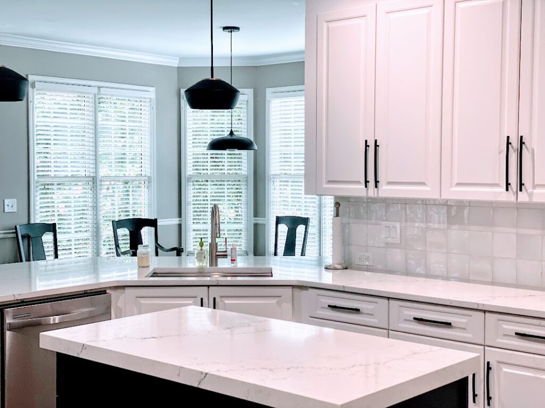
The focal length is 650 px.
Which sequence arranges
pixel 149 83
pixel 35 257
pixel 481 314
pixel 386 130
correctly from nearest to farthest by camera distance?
1. pixel 481 314
2. pixel 386 130
3. pixel 35 257
4. pixel 149 83

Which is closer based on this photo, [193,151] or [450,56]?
[450,56]

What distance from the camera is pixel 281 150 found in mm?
7027

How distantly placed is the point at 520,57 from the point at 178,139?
480 cm

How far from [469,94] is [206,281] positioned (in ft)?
5.39

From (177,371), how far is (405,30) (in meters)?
2.32

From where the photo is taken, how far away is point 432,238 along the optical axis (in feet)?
11.8

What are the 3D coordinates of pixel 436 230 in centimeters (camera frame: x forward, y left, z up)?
(359, -90, -14)

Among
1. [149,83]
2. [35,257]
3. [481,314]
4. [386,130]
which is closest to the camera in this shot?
[481,314]

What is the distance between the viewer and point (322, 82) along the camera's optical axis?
367 centimetres

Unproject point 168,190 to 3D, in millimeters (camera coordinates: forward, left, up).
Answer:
(7191, 1143, 143)

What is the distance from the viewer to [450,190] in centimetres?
326

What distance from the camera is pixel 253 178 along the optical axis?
7258 mm

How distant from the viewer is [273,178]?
7105 millimetres

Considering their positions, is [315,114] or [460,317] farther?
[315,114]

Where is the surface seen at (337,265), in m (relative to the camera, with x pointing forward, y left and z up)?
(3.82, -0.38, -0.36)

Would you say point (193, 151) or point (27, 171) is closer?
point (27, 171)

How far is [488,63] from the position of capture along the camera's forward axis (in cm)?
309

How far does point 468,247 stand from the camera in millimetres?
3482

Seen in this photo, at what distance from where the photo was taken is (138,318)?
7.55ft

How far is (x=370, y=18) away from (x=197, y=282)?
1.68m

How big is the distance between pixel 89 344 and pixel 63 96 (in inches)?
188

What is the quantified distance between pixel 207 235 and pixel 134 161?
1165mm
